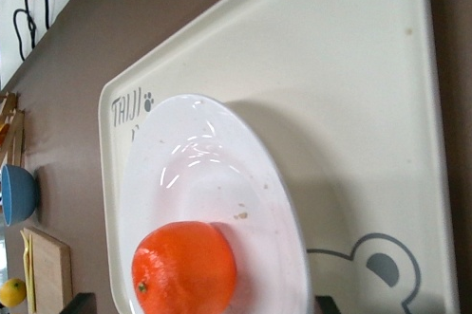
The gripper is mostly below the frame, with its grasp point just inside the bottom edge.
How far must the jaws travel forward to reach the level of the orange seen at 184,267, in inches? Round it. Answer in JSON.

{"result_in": 2}

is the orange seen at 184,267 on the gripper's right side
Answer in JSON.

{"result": false}

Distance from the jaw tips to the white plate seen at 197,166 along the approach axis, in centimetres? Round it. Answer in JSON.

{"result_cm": 10}

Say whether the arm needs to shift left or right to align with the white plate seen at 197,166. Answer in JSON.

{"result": "left"}

